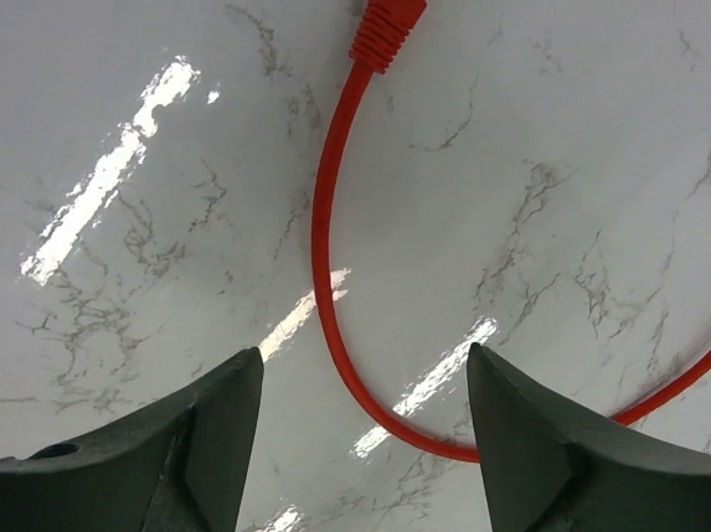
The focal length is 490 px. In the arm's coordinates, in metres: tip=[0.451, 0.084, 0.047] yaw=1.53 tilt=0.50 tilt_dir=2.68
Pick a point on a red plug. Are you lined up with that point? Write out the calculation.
Red plug: at (390, 19)
Going straight down, the gripper lands at: (343, 312)
Error right in the picture ≈ 0.013 m
Error up in the picture ≈ 0.094 m
Picture right, in the arm's axes = (cos(yaw), sin(yaw)) = (cos(1.53), sin(1.53)) = (0.041, 0.999)
Picture up, in the arm's axes = (-sin(yaw), cos(yaw)) = (-0.999, 0.041)
Move = error right × picture right + error up × picture up = 0.013 × (0.041, 0.999) + 0.094 × (-0.999, 0.041) = (-0.093, 0.017) m
Target = tip + move = (0.451, 0.084) + (-0.093, 0.017) = (0.358, 0.101) m
Distance to move = √((-0.093)² + 0.017²) = 0.095 m
Lined up (within 0.02 m)? 0.095 ≥ 0.02, so no
